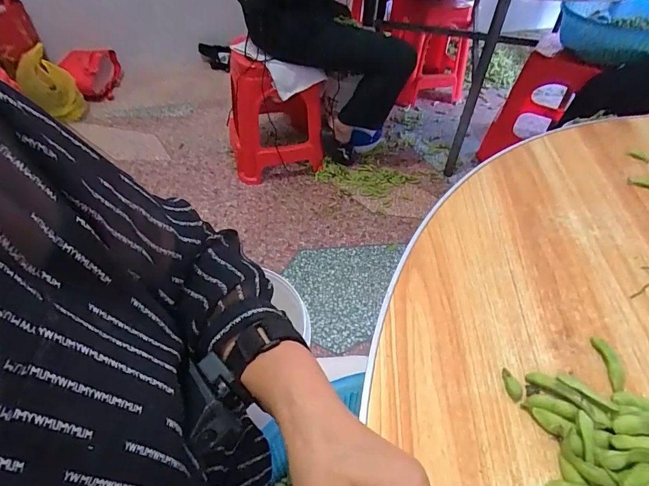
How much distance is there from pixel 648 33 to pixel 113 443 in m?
2.073

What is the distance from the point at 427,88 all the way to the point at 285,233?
4.889ft

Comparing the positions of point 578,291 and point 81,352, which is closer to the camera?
point 81,352

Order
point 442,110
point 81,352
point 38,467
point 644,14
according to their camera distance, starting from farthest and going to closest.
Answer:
point 442,110, point 644,14, point 81,352, point 38,467

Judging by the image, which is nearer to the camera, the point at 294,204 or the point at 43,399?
the point at 43,399

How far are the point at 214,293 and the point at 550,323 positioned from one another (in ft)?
1.012

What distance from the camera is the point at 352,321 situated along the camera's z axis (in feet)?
4.168

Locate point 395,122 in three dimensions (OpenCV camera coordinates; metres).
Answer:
(0.389, -0.659, 2.199)

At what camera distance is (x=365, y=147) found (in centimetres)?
201.4

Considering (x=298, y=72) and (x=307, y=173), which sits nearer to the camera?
(x=298, y=72)

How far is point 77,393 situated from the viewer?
0.182 meters

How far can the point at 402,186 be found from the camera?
1.779m

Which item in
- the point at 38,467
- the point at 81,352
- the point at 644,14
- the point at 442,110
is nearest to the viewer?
the point at 38,467

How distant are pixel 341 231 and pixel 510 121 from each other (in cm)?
126.4

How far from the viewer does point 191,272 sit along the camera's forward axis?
0.320 meters

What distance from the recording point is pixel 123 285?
239 mm

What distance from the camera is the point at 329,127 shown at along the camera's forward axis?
67.49 inches

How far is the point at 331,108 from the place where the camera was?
5.589 ft

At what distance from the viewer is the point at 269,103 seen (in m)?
1.940

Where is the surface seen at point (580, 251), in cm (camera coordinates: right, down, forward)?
(28.2, 0.9, 44.1)

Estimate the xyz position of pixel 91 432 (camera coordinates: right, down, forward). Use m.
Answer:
(-0.105, 0.086, 0.182)

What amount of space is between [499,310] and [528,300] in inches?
1.30

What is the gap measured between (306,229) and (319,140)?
1.397 ft
